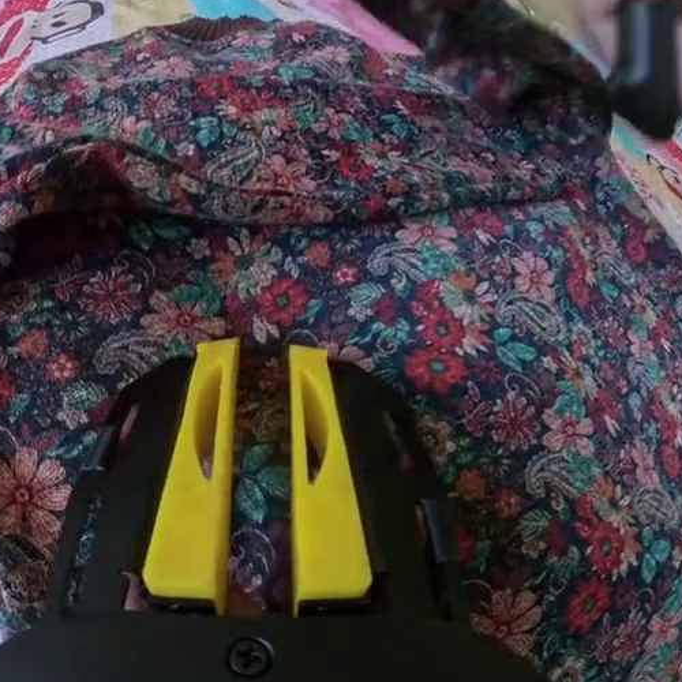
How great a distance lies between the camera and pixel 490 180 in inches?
9.16

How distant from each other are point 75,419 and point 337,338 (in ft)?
0.359

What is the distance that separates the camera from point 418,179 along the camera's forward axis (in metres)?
0.208

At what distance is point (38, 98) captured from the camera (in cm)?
16.7

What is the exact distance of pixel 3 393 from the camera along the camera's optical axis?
0.352 ft

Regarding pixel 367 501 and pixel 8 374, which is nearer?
pixel 367 501

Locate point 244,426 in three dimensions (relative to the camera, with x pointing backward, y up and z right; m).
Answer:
(-0.133, -0.031, -0.034)

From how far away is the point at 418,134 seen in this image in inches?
9.34

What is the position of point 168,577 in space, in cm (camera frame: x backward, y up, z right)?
(-5.6, -4.3, -2.9)

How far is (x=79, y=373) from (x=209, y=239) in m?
0.085

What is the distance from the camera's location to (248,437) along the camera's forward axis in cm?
13.1

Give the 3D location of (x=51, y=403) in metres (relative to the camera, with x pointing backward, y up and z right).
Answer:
(-0.114, -0.022, -0.106)

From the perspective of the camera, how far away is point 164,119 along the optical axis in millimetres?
180

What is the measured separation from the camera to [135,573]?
2.15 inches

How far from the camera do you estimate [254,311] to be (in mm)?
159

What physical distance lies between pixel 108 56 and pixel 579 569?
45.0 cm

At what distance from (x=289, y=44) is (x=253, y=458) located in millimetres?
343

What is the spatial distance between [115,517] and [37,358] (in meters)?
0.097

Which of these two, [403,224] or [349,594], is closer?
[349,594]

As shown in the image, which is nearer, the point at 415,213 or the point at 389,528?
the point at 389,528

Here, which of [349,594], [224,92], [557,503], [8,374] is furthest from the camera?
[224,92]

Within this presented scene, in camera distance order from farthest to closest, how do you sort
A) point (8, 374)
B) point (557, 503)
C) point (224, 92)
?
point (224, 92) > point (557, 503) > point (8, 374)

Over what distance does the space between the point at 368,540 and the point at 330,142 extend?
19.8cm
